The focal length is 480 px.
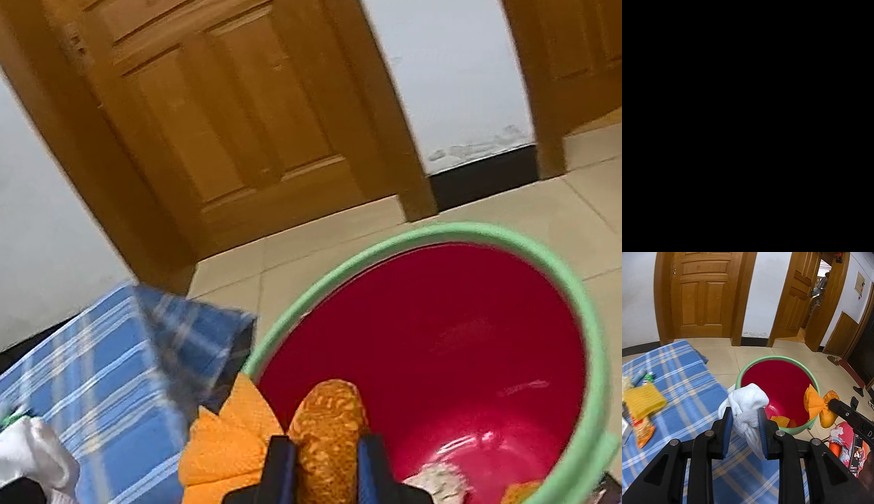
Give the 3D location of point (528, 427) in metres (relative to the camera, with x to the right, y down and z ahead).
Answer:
(0.216, 0.168, 0.415)

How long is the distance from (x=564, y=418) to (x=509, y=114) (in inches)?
43.63

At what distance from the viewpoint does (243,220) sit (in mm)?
1692

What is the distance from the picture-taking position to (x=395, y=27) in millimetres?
1141

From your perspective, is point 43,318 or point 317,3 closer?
point 317,3

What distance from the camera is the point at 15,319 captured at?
1630 millimetres

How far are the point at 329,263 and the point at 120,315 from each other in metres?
1.01

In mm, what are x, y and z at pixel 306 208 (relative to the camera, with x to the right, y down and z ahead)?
(-16, -154, 1659)

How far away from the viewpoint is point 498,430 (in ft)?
1.45

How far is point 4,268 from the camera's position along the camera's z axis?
150.6cm

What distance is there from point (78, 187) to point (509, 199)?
130.1 cm

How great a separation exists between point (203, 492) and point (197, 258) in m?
1.71

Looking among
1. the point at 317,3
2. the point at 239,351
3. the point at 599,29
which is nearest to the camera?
the point at 239,351

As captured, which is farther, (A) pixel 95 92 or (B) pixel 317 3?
(A) pixel 95 92

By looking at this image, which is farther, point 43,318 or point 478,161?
point 43,318

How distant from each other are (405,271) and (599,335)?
0.17 metres

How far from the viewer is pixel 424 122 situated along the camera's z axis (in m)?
1.28

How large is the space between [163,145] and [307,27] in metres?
0.61

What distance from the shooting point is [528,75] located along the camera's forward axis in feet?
3.87

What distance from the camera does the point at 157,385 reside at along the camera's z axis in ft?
1.08

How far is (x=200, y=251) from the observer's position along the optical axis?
176.3 cm

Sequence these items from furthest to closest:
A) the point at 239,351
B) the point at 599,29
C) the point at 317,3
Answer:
the point at 599,29, the point at 317,3, the point at 239,351

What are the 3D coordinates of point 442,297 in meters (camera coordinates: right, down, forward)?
(0.104, 0.035, 0.371)
